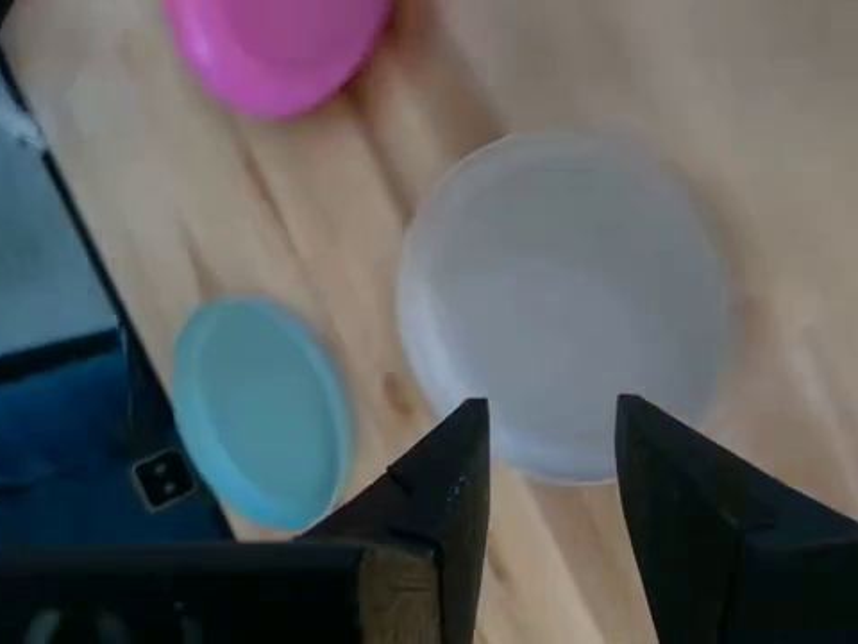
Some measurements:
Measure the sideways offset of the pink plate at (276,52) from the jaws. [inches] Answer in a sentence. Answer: Measured left/right from the fingertips, the pink plate at (276,52) sits 6.0 inches to the left.
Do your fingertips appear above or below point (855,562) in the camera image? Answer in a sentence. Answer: In the camera image, the fingertips are above point (855,562).
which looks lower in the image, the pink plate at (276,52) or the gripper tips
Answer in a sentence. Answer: In the image, the gripper tips appear lower than the pink plate at (276,52).
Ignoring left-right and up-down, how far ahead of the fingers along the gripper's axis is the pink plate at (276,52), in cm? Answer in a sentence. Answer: Looking down the gripper's axis, the fingertips are behind the pink plate at (276,52) by 30.7 centimetres.
